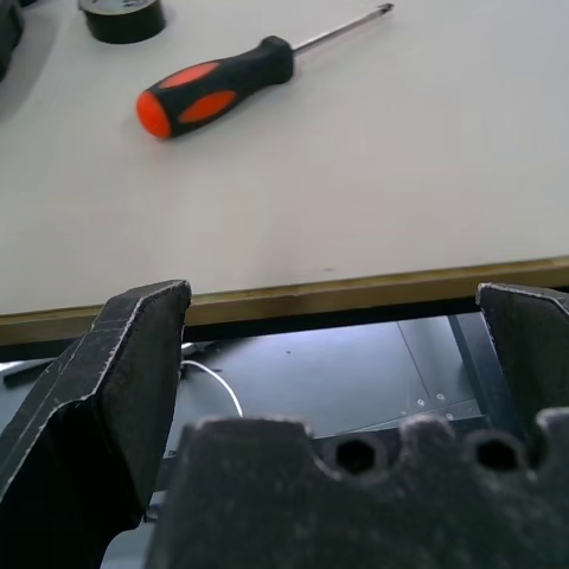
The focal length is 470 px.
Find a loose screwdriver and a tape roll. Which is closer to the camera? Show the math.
Loose screwdriver: pixel (221, 87), depth ≈ 23.8 cm
Tape roll: pixel (122, 18), depth ≈ 28.3 cm
Compare the depths: 23.8 < 28.3
Closer to the camera: loose screwdriver
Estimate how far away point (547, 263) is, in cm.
18.8
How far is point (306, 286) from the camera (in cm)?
18.8
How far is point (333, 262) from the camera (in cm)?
19.4
